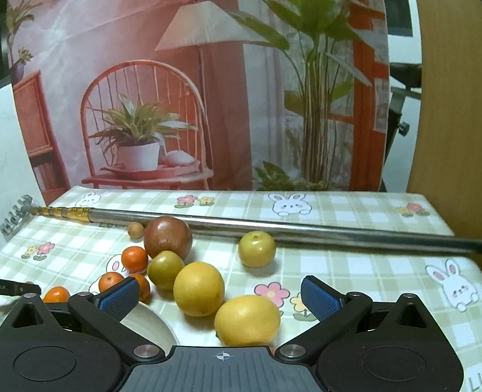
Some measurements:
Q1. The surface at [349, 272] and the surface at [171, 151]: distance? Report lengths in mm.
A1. 562 mm

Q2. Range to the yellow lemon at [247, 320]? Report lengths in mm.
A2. 188 mm

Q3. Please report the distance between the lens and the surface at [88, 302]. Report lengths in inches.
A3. 2.9 in

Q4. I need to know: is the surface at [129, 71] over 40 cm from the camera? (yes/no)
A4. yes

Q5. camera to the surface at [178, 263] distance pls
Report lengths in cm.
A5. 27.3 cm

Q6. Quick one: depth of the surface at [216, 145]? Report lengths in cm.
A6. 66.9 cm

